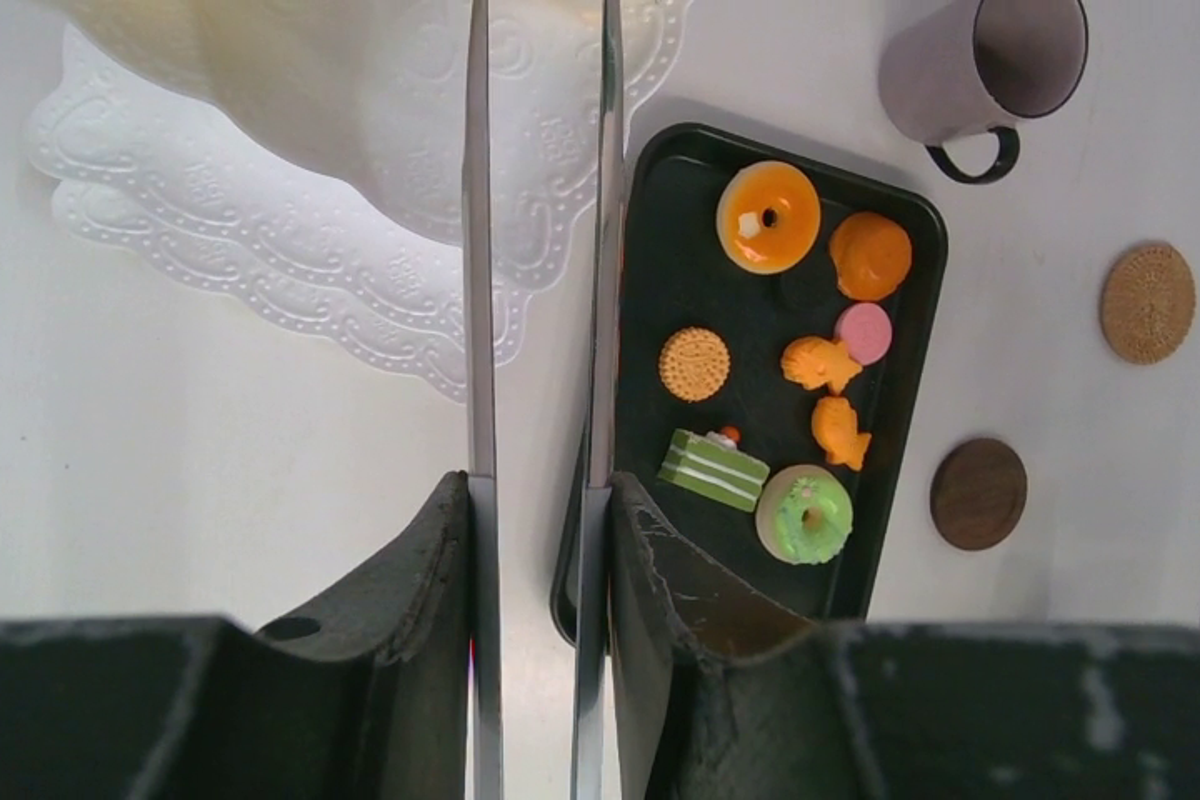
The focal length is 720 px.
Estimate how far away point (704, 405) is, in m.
0.490
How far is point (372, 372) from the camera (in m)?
0.431
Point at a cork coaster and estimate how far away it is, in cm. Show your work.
Location: (1147, 304)
Edges: (1147, 240), (1147, 364)
Apparent size = 364 - 240 = 124 px
True size ≈ 10.1 cm
Depth = focal length × true size / apparent size = 720 × 10.1 / 124 = 58.6 cm
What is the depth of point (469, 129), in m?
0.182
